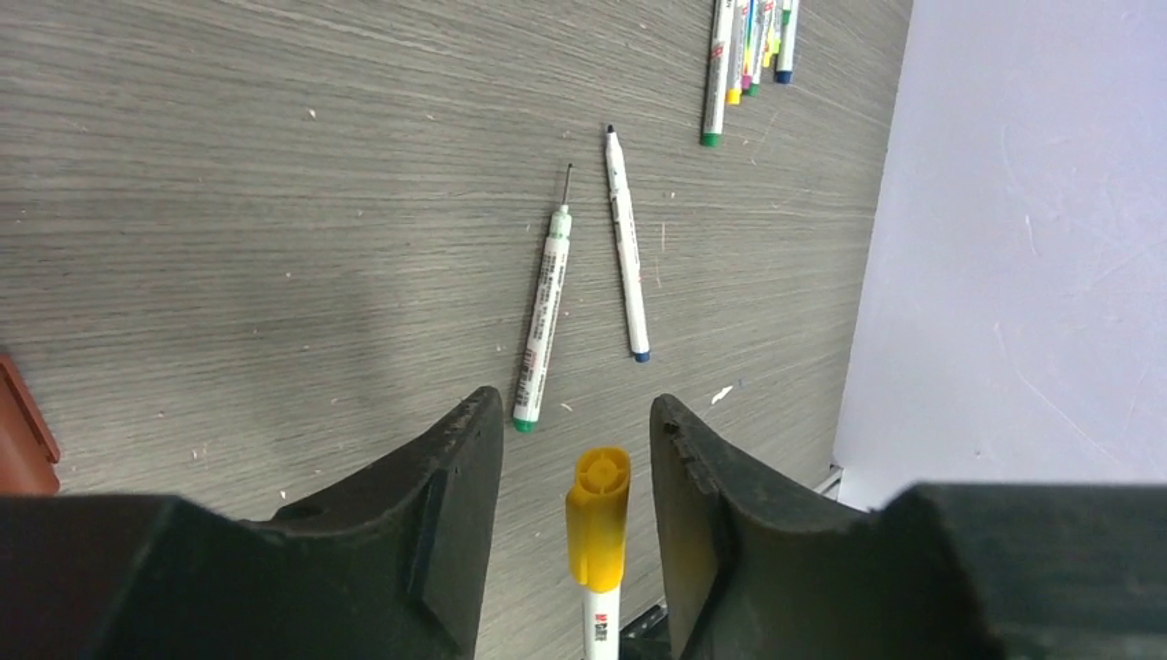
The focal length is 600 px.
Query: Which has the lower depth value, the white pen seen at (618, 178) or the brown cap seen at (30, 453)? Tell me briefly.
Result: Closer: the brown cap
